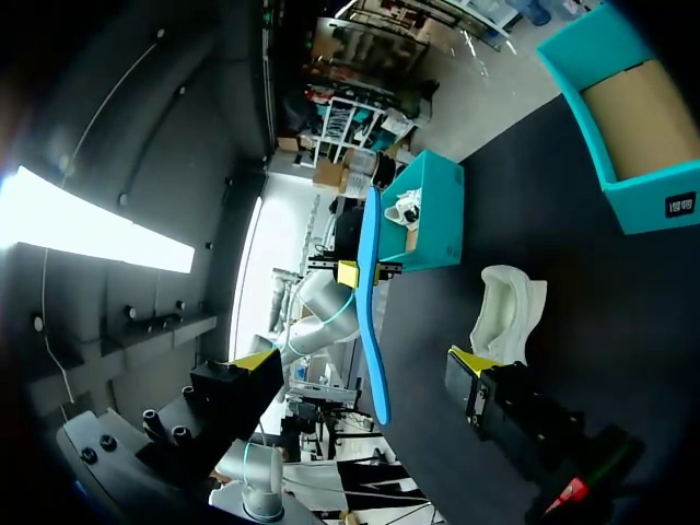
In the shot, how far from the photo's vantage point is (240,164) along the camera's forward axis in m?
4.401

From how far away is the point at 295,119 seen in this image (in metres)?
2.856

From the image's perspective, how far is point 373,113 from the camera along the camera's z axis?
285.6 centimetres

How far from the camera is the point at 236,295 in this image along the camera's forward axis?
432.2cm

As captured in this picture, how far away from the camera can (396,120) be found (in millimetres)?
2872

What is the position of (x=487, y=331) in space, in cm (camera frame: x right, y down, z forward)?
(21.0, 10.8, 34.6)

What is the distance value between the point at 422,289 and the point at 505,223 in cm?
36.5

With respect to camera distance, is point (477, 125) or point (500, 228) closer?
point (500, 228)

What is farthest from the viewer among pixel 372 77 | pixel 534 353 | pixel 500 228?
pixel 372 77

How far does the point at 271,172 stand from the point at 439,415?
5.398 metres

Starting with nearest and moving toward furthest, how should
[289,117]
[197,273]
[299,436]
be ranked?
[289,117] → [197,273] → [299,436]

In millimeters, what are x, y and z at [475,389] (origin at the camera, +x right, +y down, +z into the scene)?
(44, 48, 75)

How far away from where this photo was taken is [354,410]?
1973 mm

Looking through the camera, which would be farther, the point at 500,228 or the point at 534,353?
the point at 500,228

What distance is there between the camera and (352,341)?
1.443 metres

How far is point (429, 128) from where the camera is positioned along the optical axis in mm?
2628

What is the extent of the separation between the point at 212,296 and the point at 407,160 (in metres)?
4.590

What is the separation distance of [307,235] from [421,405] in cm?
383.2

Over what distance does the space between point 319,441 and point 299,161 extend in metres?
5.208

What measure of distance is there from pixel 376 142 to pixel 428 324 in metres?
3.781

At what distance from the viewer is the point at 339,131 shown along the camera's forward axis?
11.152 feet

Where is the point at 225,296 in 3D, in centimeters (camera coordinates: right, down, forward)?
(-299.4, 59.2, 428.2)

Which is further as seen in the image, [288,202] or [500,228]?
[288,202]
